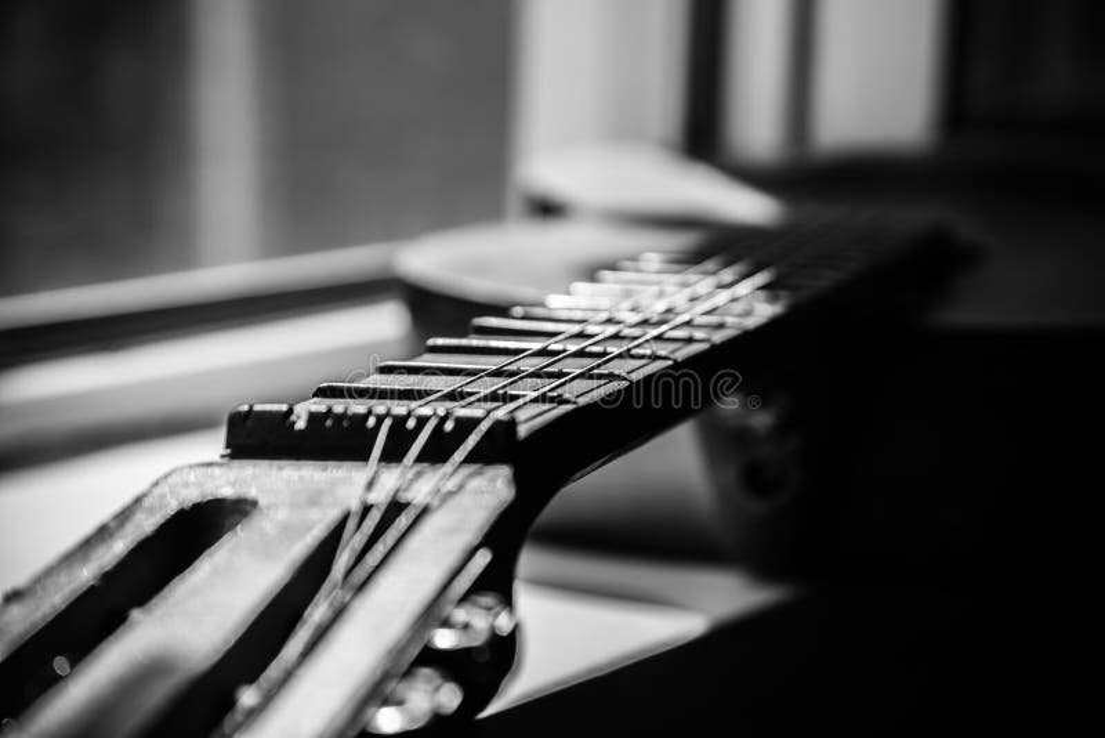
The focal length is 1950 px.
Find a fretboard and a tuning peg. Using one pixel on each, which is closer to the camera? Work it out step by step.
Fretboard: pixel (608, 347), depth ≈ 51.9 cm
Tuning peg: pixel (474, 623), depth ≈ 39.2 cm
Depths: 39.2 < 51.9
Closer to the camera: tuning peg
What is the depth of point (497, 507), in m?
0.417
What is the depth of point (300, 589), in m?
0.395
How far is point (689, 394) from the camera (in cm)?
50.9
